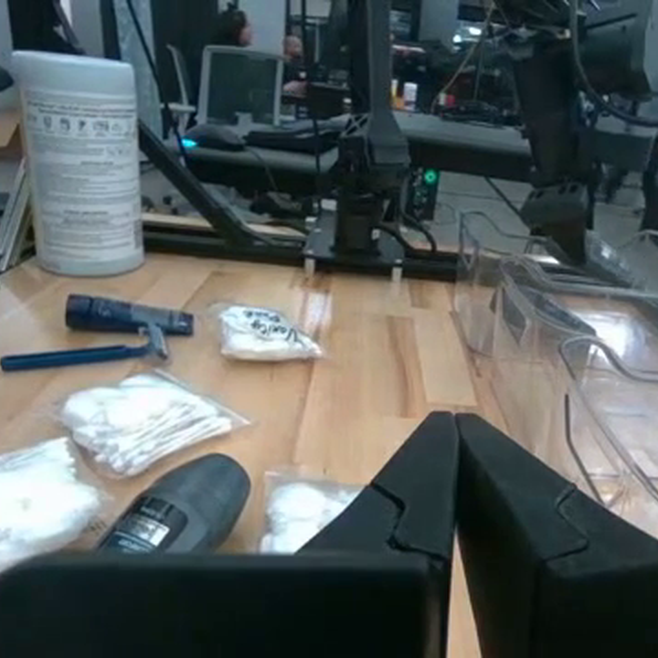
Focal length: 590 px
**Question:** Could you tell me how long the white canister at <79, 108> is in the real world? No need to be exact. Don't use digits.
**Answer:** Twenty-one centimetres.

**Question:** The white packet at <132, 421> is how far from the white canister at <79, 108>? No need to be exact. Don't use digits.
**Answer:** Thirty-six centimetres.

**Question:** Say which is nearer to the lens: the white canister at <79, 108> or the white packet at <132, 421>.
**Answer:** The white packet.

